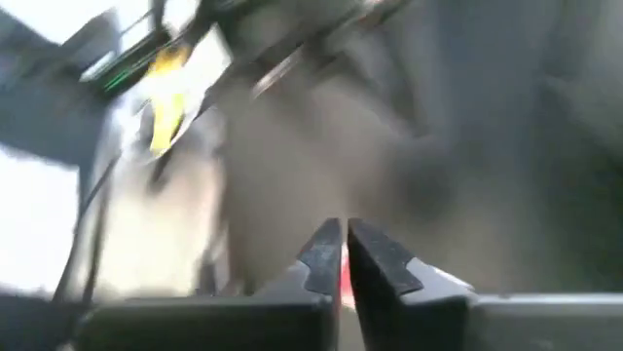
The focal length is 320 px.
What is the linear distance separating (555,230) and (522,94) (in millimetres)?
115

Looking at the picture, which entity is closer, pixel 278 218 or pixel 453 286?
pixel 453 286

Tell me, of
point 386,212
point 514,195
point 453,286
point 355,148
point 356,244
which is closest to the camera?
point 453,286

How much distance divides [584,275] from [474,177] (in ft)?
0.301

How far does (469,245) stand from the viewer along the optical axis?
0.232 meters

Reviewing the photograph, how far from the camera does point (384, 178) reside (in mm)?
282

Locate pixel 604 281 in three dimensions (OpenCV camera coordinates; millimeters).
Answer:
(178, 66, 193)

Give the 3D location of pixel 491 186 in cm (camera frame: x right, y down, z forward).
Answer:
(13.4, 0.9, 24.2)

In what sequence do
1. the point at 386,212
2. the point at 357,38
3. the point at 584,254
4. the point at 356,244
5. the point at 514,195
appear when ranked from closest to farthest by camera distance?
the point at 356,244
the point at 357,38
the point at 584,254
the point at 514,195
the point at 386,212

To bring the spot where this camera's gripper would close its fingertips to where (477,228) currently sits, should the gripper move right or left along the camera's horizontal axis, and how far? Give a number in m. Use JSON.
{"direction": "right", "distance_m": 0.109}

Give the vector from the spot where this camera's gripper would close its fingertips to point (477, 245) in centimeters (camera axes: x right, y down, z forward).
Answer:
(10.7, 3.3, 12.1)

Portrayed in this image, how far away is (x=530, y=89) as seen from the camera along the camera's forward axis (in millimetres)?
258

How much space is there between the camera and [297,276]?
2.53 inches

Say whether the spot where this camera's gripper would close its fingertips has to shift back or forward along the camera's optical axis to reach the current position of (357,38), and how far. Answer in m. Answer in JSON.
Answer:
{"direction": "forward", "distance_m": 0.064}

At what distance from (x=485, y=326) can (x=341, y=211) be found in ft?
0.834

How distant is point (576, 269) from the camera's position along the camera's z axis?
20.1 centimetres

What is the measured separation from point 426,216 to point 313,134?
147 millimetres

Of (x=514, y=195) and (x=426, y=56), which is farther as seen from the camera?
(x=426, y=56)

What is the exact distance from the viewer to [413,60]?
320 mm

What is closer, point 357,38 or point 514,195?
point 357,38

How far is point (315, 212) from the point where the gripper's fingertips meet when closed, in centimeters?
19.1

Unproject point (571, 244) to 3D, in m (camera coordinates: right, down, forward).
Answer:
(0.169, 0.046, 0.207)

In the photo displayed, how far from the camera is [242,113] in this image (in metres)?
0.400

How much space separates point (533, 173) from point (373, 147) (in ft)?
0.425

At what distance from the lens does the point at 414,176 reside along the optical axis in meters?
0.271

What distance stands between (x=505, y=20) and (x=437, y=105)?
0.346 ft

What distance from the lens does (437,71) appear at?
11.92 inches
